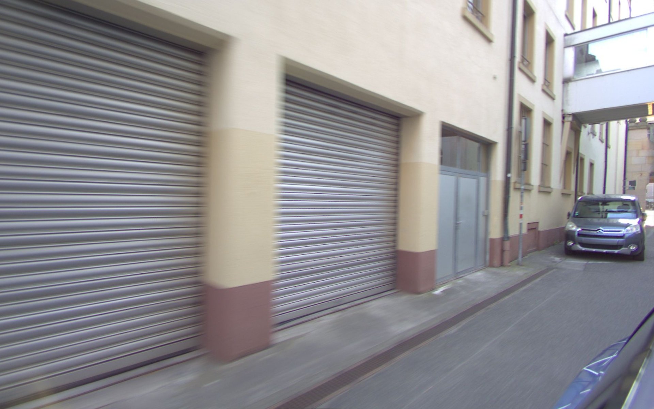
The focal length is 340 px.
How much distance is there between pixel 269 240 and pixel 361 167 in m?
1.87

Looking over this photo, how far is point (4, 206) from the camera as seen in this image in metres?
2.34

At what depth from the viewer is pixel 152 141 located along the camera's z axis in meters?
3.01

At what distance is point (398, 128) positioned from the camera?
222 inches

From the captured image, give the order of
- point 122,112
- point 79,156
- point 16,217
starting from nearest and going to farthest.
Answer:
point 16,217 < point 79,156 < point 122,112

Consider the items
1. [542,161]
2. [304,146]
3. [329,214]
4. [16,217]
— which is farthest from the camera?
[542,161]

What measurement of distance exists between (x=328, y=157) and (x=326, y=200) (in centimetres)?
55

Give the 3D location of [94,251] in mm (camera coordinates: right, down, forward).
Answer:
(-1813, 387, 2689)

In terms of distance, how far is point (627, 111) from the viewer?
12.0m

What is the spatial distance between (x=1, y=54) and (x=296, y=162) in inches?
104

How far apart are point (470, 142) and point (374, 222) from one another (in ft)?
15.5

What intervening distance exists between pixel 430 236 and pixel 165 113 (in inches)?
170

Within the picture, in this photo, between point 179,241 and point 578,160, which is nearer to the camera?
point 179,241

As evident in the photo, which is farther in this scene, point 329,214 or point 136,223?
point 329,214

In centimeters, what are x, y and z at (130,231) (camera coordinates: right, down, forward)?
(-165, 25, 290)

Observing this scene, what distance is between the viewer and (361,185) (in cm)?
508

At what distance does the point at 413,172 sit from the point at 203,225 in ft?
11.7

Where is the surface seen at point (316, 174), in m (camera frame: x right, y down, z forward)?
(-0.08, -0.32, 4.35)

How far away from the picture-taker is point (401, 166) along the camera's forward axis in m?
5.72

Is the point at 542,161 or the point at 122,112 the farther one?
the point at 542,161

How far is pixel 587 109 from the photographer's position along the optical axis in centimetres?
1179

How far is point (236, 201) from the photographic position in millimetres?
3129

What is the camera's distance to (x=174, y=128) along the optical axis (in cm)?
318
